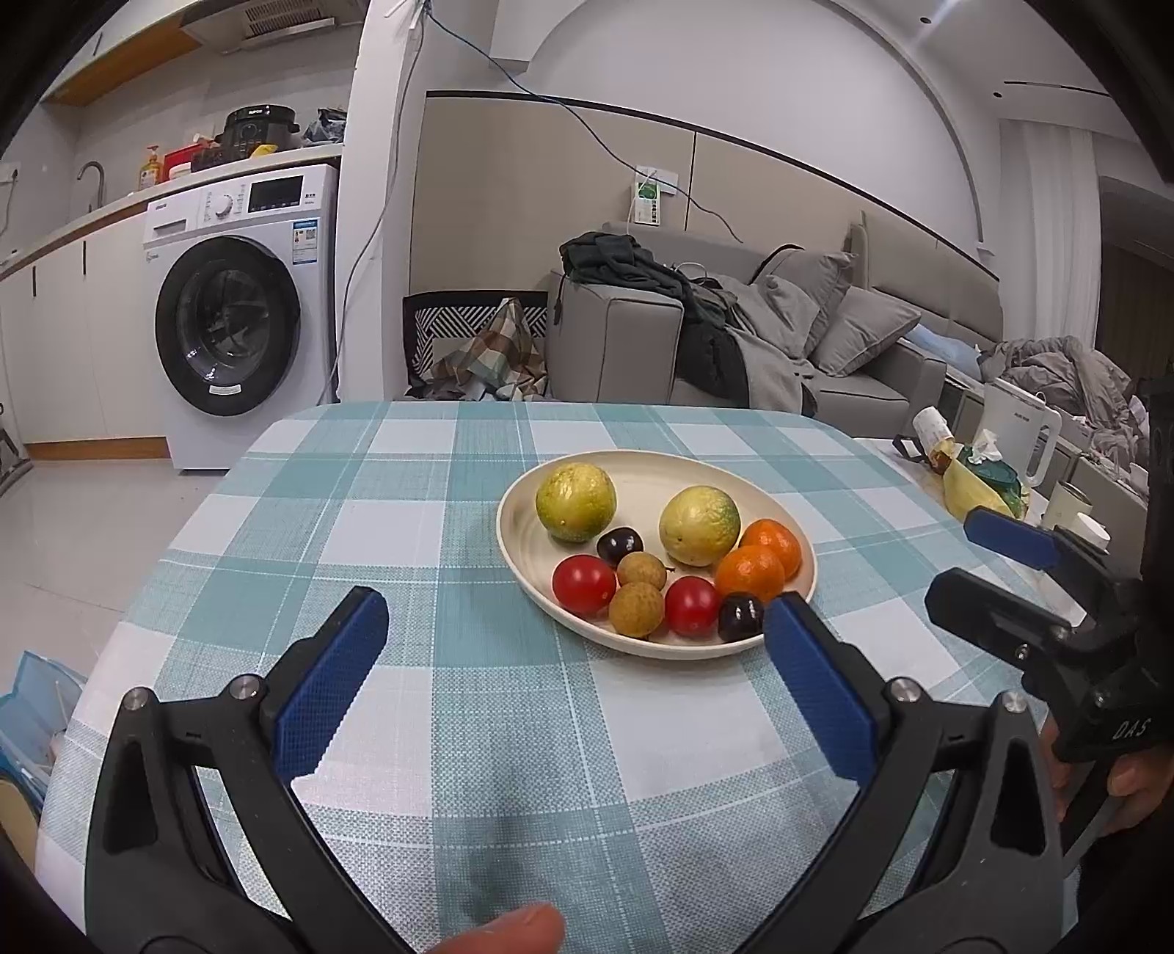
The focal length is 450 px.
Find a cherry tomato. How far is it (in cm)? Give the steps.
Position in the image: (585, 581)
Endpoints: (560, 563), (607, 605)
Span in the image = √((607 - 560)² + (605 - 563)²) = 63 px
Physical span ≈ 3.2 cm
Distance = focal length × physical span / span in the image = 450 × 3.2 / 63 = 22.9 cm
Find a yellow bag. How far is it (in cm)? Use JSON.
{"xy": [960, 485], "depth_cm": 50.0}
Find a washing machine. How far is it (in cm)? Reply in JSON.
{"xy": [238, 253], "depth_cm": 78.2}
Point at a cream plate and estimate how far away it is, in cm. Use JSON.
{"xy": [646, 478], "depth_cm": 34.8}
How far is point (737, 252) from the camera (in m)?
1.53
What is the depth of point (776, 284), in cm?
120.6
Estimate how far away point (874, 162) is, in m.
1.48
